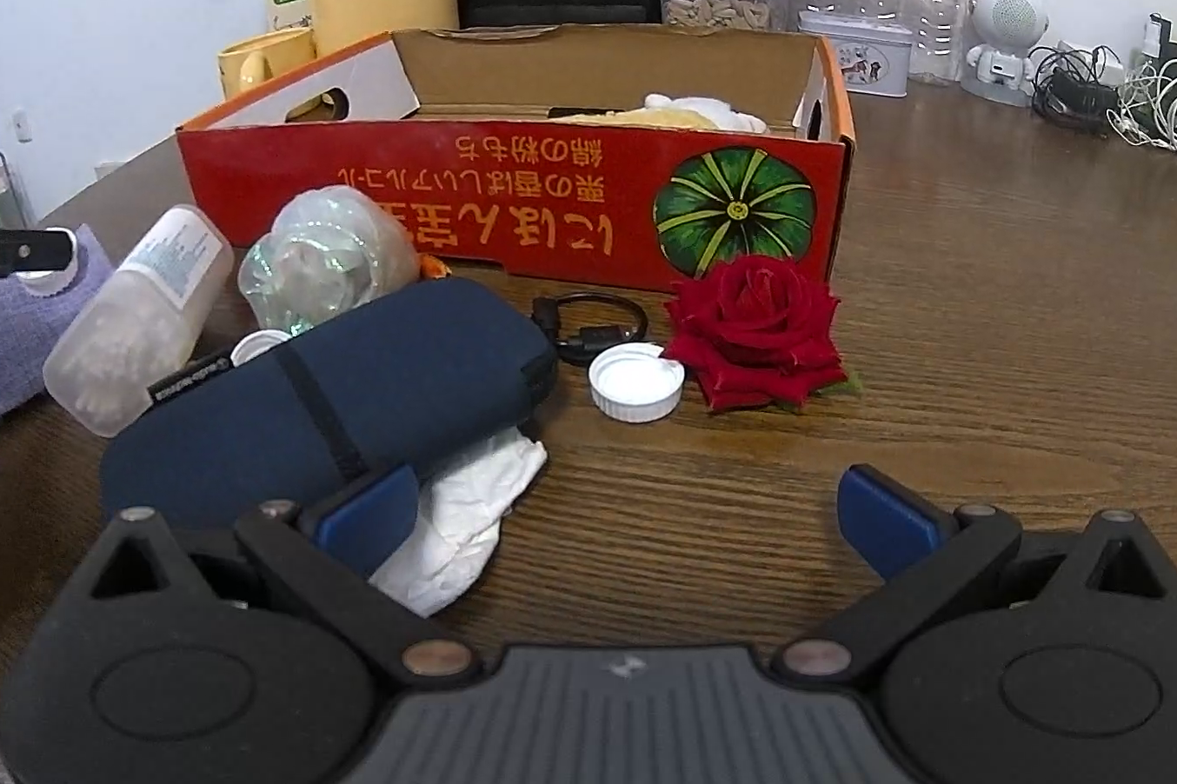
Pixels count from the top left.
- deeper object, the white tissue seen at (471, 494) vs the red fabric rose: the red fabric rose
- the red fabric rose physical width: 50 mm
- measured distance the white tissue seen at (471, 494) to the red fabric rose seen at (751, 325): 94 mm
